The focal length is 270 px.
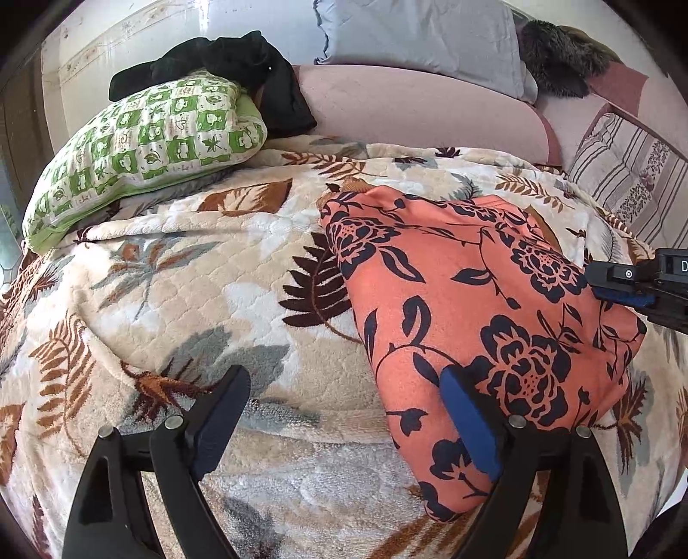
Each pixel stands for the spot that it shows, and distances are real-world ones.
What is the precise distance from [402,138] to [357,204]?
32.8cm

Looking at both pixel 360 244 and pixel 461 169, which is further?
pixel 461 169

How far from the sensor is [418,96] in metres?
0.400

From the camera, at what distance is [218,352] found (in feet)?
0.558

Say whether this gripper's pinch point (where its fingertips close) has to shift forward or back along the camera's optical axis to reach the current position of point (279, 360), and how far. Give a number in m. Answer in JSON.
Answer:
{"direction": "forward", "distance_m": 0.040}

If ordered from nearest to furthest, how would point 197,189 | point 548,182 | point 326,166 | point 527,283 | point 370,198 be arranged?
point 527,283 < point 370,198 < point 197,189 < point 326,166 < point 548,182

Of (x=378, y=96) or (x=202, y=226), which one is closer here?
(x=202, y=226)

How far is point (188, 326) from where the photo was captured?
0.598 ft

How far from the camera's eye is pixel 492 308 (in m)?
0.134

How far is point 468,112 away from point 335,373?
1.884 feet

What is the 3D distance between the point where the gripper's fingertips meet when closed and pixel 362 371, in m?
0.042

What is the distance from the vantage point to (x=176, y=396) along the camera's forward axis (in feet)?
0.429

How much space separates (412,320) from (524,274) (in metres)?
0.106

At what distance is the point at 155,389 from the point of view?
5.17 inches

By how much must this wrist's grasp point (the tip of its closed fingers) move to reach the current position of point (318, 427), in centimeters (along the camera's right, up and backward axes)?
(-1.3, -3.6, 0.3)

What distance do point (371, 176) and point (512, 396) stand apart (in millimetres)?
363

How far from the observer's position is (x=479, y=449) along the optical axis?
6.8 cm

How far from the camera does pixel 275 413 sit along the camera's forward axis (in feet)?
0.426

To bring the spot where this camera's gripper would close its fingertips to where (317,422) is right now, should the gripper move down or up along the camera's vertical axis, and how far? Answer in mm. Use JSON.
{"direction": "down", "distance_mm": 33}

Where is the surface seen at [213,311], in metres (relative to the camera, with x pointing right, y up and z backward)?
(-0.105, -0.013, -0.194)

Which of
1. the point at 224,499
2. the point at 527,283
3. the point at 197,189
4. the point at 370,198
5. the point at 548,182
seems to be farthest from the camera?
the point at 548,182

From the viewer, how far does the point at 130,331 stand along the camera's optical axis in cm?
17.2

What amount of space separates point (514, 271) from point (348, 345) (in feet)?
0.432

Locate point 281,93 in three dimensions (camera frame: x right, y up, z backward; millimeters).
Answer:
(-111, 368, -367)

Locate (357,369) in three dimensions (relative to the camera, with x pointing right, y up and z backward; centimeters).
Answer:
(0.9, -4.9, -16.9)

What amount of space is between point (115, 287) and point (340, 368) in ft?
0.822

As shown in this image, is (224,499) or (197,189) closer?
(224,499)
